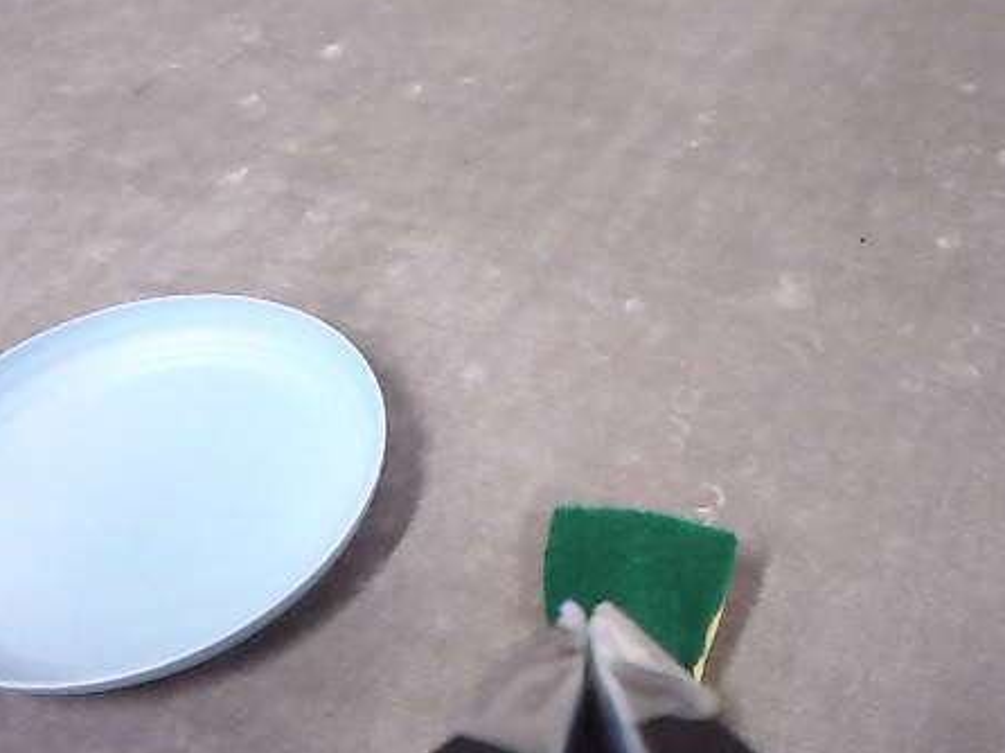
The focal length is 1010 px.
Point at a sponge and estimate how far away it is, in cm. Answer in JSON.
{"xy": [638, 564], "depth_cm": 34.4}
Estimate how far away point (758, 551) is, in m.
0.387
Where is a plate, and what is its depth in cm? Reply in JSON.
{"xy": [129, 483], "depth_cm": 41.9}
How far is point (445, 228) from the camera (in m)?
0.529
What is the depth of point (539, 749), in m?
0.093
